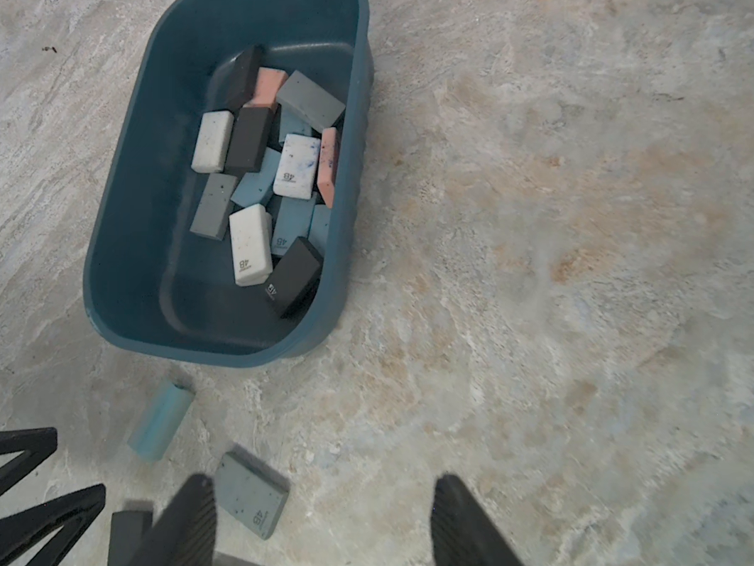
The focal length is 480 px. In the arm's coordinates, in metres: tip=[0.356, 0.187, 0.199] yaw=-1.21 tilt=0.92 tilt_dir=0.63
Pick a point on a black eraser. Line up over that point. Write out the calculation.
Black eraser: at (293, 280)
Going straight down, the gripper lands at: (441, 472)
Offset right in the image: about -0.079 m
Offset up in the image: about 0.100 m
Image right, in the arm's axes = (cos(yaw), sin(yaw)) = (cos(-1.21), sin(-1.21)) = (0.353, -0.936)
Image up, in the arm's axes = (-sin(yaw), cos(yaw)) = (0.936, 0.353)
Move = offset right * image right + offset up * image up = -0.079 * (0.353, -0.936) + 0.100 * (0.936, 0.353) = (0.066, 0.109) m
New position = tip + move = (0.356, 0.187) + (0.066, 0.109) = (0.422, 0.296) m
Length of the move = sqrt(0.066^2 + 0.109^2) = 0.127 m
Lined up before the move (within 0.02 m)? 0.127 >= 0.02, so no
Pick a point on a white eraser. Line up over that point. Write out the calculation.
White eraser: at (217, 121)
Going straight down, the gripper lands at: (441, 472)
Offset right in the image: about -0.147 m
Offset up in the image: about 0.227 m
Image right, in the arm's axes = (cos(yaw), sin(yaw)) = (cos(-1.21), sin(-1.21)) = (0.353, -0.936)
Image up, in the arm's axes = (-sin(yaw), cos(yaw)) = (0.936, 0.353)
Move = offset right * image right + offset up * image up = -0.147 * (0.353, -0.936) + 0.227 * (0.936, 0.353) = (0.161, 0.218) m
New position = tip + move = (0.356, 0.187) + (0.161, 0.218) = (0.517, 0.405) m
Length of the move = sqrt(0.161^2 + 0.218^2) = 0.271 m
Lined up before the move (within 0.02 m)? 0.271 >= 0.02, so no
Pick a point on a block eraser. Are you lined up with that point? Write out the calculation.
Block eraser: at (297, 165)
Going straight down, the gripper lands at: (441, 472)
Offset right in the image: about -0.076 m
Offset up in the image: about 0.172 m
Image right, in the arm's axes = (cos(yaw), sin(yaw)) = (cos(-1.21), sin(-1.21)) = (0.353, -0.936)
Image up, in the arm's axes = (-sin(yaw), cos(yaw)) = (0.936, 0.353)
Move = offset right * image right + offset up * image up = -0.076 * (0.353, -0.936) + 0.172 * (0.936, 0.353) = (0.134, 0.132) m
New position = tip + move = (0.356, 0.187) + (0.134, 0.132) = (0.490, 0.319) m
Length of the move = sqrt(0.134^2 + 0.132^2) = 0.188 m
Lined up (within 0.02 m)? 0.188 >= 0.02, so no
